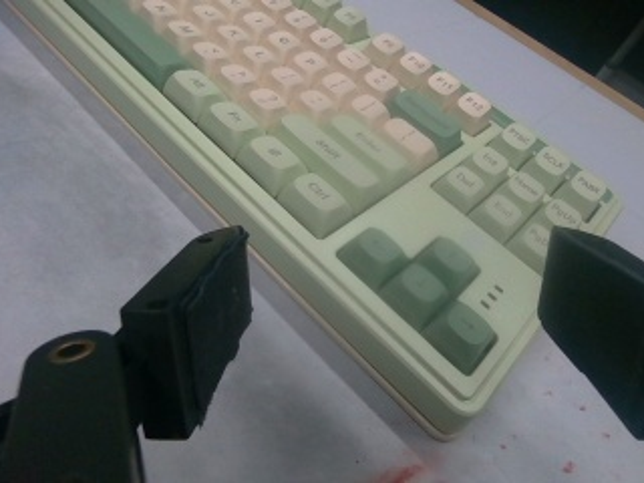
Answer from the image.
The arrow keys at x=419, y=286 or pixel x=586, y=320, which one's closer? Pixel x=586, y=320.
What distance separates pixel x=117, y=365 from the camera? Approximately 6.4 cm.
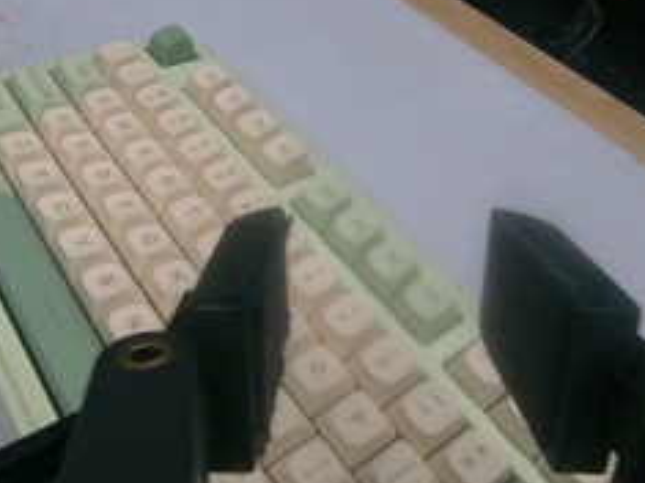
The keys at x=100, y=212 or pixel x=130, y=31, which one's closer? The keys at x=100, y=212.
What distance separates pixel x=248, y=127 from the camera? Approximately 24.3 cm.
